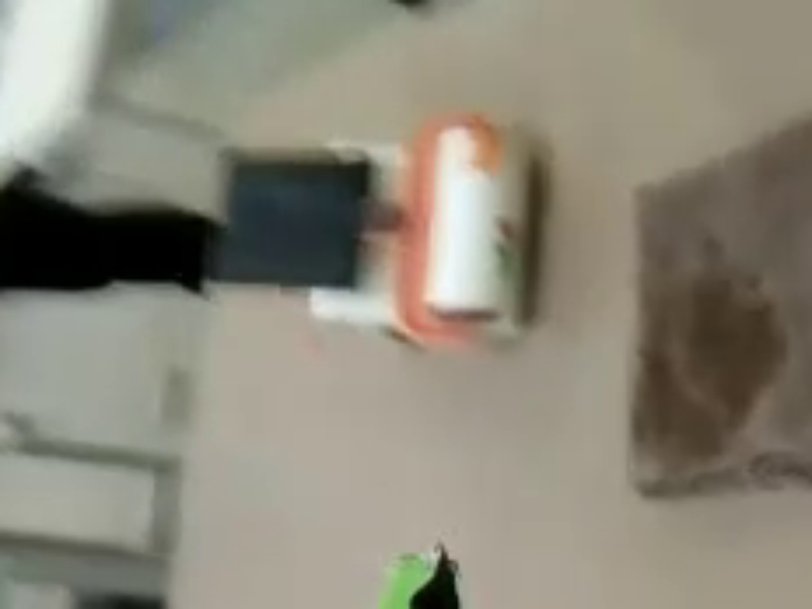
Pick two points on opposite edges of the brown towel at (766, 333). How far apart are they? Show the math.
Real size ≈ 15.3 cm
Endpoints: (762, 481), (772, 138)
Apparent size = √((772 − 762)² + (481 − 138)²) = 343 px
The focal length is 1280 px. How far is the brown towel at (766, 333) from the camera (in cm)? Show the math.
Distance from the camera = focal length × real size / apparent size = 1280 × 15.3 / 343 = 57.1 cm
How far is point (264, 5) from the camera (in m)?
3.102
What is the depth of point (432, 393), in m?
0.772
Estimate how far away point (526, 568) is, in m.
0.664
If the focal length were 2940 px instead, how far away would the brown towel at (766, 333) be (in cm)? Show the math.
Distance from the camera = focal length × real size / apparent size = 2940 × 15.3 / 343 = 131.1 cm
